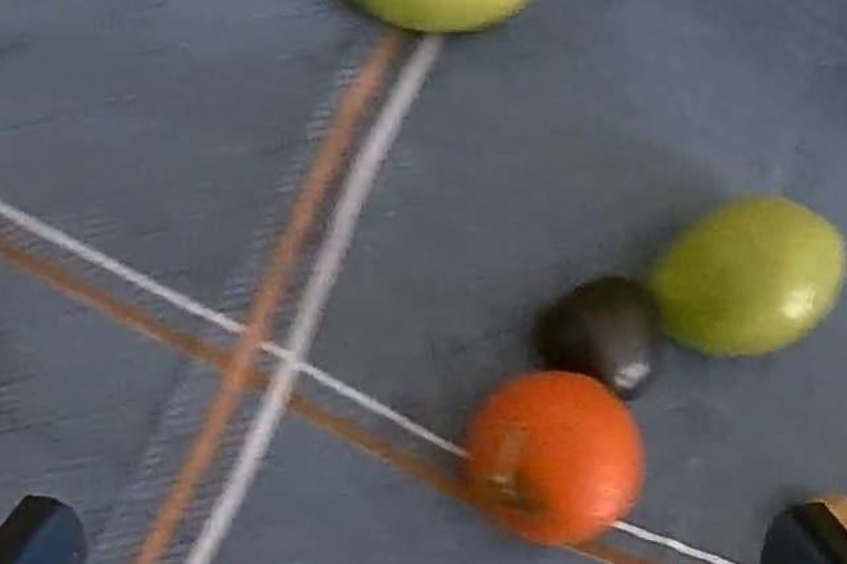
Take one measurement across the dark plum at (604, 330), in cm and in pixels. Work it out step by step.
True span ≈ 2.8 cm
Endpoints: (545, 306), (659, 352)
Apparent span = √((659 - 545)² + (352 - 306)²) = 123 px
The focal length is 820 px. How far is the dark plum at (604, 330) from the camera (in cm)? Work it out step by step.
Depth = focal length × true span / apparent span = 820 × 2.8 / 123 = 18.7 cm
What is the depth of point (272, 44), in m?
0.194
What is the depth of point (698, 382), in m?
0.199
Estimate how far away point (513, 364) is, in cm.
18.8
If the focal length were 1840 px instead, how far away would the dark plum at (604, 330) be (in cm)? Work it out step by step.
Depth = focal length × true span / apparent span = 1840 × 2.8 / 123 = 41.9 cm
